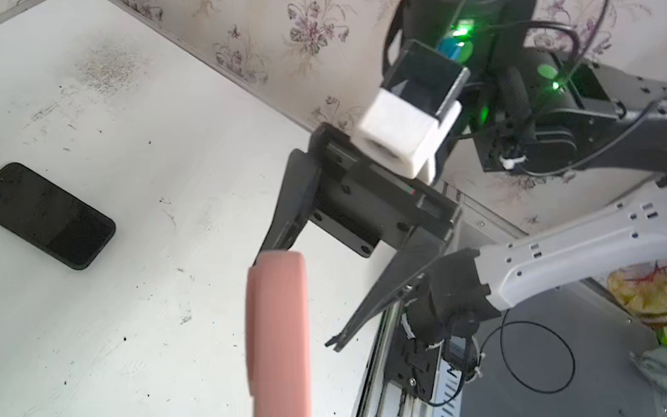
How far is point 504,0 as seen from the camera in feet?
0.88

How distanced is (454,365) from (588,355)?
329mm

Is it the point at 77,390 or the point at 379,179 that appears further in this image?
the point at 77,390

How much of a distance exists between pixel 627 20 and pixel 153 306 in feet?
2.34

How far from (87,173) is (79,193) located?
0.03m

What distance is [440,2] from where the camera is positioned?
26.2cm

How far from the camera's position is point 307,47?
788 mm

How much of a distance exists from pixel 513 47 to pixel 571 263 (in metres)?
0.29

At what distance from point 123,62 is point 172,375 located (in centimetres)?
48.1

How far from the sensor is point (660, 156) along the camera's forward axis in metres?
0.35

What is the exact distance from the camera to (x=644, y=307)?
0.86m

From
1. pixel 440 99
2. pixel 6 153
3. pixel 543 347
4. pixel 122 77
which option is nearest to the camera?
pixel 440 99

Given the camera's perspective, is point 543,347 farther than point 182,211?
Yes

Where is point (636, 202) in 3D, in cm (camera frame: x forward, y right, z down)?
(47.6, 30.3, -0.4)

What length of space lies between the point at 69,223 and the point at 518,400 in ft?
2.18

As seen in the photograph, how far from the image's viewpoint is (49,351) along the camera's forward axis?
413 mm

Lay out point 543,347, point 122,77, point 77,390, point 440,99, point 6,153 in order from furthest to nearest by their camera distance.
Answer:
point 543,347 > point 122,77 > point 6,153 > point 77,390 > point 440,99

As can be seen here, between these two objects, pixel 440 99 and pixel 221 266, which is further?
pixel 221 266

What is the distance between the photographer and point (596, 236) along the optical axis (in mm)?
486

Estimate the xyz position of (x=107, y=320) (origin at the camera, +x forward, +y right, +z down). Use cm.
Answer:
(45.5, -25.8, 11.9)

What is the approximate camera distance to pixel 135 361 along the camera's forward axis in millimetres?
446

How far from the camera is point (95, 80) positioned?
2.065ft

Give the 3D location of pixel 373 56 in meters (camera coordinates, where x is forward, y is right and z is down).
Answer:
(0.767, 0.062, -0.243)
